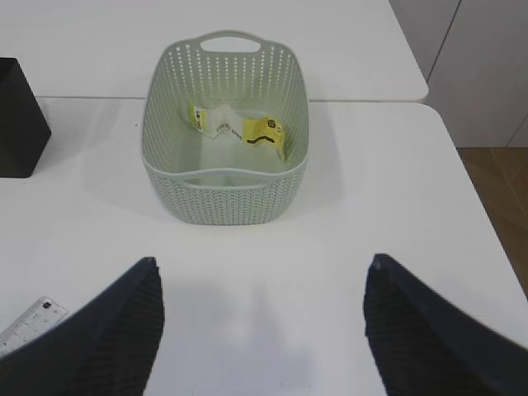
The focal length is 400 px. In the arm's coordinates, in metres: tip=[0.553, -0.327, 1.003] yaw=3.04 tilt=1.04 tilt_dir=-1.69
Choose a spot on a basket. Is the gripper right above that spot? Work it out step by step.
Basket: at (227, 190)
Spot straight below the gripper: (251, 392)
Gap right in the picture ≈ -0.021 m
Gap up in the picture ≈ 0.147 m
Picture right, in the arm's axes = (cos(yaw), sin(yaw)) = (cos(3.04), sin(3.04)) = (-0.995, 0.101)
Picture up, in the arm's axes = (-sin(yaw), cos(yaw)) = (-0.101, -0.995)
Move = gap right × picture right + gap up × picture up = -0.021 × (-0.995, 0.101) + 0.147 × (-0.101, -0.995) = (0.006, -0.148) m
Target = tip + move = (0.553, -0.327) + (0.006, -0.148) = (0.559, -0.475) m
Length of the move = √(0.006² + (-0.148)²) = 0.148 m
Lined up (within 0.02 m)? 0.148 ≥ 0.02, so no
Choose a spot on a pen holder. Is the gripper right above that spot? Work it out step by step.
Pen holder: at (21, 115)
Spot straight below the gripper: (251, 392)
Gap right in the picture ≈ -0.235 m
Gap up in the picture ≈ 0.252 m
Picture right, in the arm's axes = (cos(yaw), sin(yaw)) = (cos(3.04), sin(3.04)) = (-0.995, 0.101)
Picture up, in the arm's axes = (-sin(yaw), cos(yaw)) = (-0.101, -0.995)
Move = gap right × picture right + gap up × picture up = -0.235 × (-0.995, 0.101) + 0.252 × (-0.101, -0.995) = (0.208, -0.274) m
Target = tip + move = (0.553, -0.327) + (0.208, -0.274) = (0.761, -0.601) m
Length of the move = √(0.208² + (-0.274)²) = 0.344 m
Lined up (within 0.02 m)? 0.344 ≥ 0.02, so no
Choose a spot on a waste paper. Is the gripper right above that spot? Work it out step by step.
Waste paper: at (264, 134)
Spot straight below the gripper: (251, 392)
Gap right in the picture ≈ 0.016 m
Gap up in the picture ≈ 0.271 m
Picture right, in the arm's axes = (cos(yaw), sin(yaw)) = (cos(3.04), sin(3.04)) = (-0.995, 0.101)
Picture up, in the arm's axes = (-sin(yaw), cos(yaw)) = (-0.101, -0.995)
Move = gap right × picture right + gap up × picture up = 0.016 × (-0.995, 0.101) + 0.271 × (-0.101, -0.995) = (-0.043, -0.268) m
Target = tip + move = (0.553, -0.327) + (-0.043, -0.268) = (0.510, -0.595) m
Length of the move = √((-0.043)² + (-0.268)²) = 0.271 m
Lined up (within 0.02 m)? 0.271 ≥ 0.02, so no
